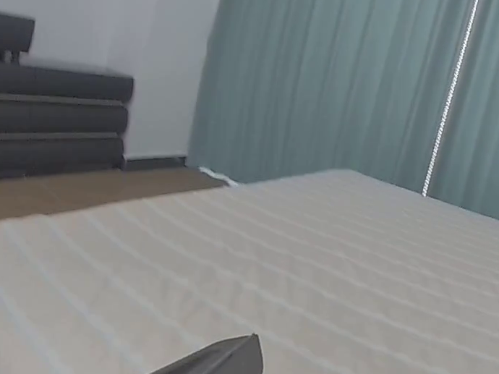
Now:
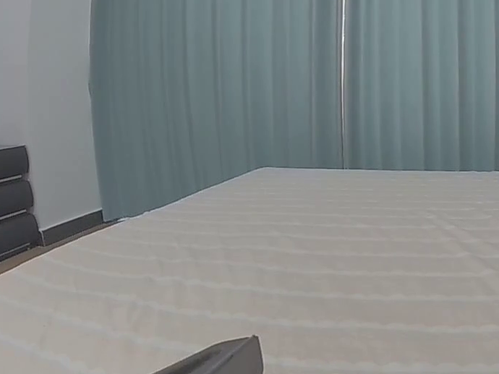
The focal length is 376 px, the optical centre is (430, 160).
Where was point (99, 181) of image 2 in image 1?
[192, 130]
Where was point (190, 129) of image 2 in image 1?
[290, 108]
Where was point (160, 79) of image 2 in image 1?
[275, 54]
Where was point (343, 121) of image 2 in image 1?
[436, 144]
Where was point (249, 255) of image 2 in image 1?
[311, 272]
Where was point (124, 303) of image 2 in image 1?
[180, 287]
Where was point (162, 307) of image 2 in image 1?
[215, 304]
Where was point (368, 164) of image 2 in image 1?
[448, 193]
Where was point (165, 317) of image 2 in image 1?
[215, 317]
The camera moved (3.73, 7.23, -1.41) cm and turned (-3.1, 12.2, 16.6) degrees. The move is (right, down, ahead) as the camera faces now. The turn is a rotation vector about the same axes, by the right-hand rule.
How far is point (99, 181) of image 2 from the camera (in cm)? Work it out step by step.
Same point in image 1: (192, 130)
Lens distortion: too large to triangulate
Estimated depth ~ 188.8 cm
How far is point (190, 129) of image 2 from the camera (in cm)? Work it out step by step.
Same point in image 1: (290, 108)
Lens distortion: too large to triangulate
Estimated depth ~ 187.9 cm
